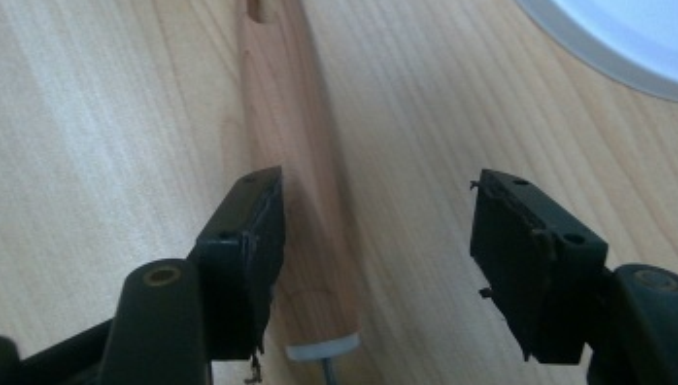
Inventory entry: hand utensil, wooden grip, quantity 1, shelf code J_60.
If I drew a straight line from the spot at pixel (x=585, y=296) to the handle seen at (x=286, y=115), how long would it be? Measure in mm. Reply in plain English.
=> Around 82 mm, point to point.
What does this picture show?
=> Two black gripper fingers are over a wooden handle lying on a light wood surface, with part of a rounded white object in the top right corner.
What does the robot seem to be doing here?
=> Reaching to grasp a wooden handle
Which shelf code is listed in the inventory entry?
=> Shelf code J_60
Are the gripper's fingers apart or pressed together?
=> The fingers are apart.
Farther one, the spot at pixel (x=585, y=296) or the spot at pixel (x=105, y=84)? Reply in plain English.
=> The spot at pixel (x=105, y=84) sits farther back.
